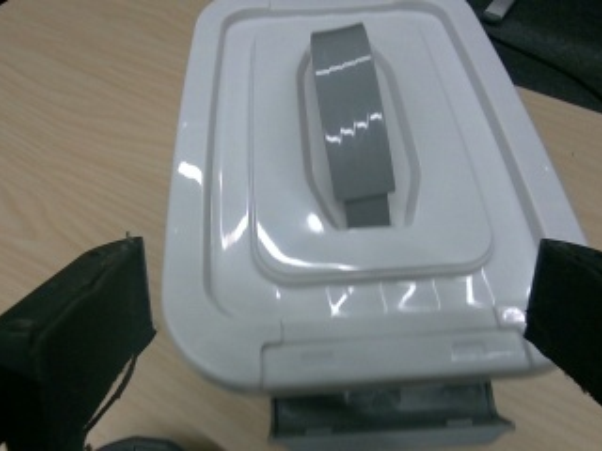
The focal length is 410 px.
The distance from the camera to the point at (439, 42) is 9.3 inches.
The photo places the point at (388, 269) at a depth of 6.2 inches.
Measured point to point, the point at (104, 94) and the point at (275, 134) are 11.6 inches apart.
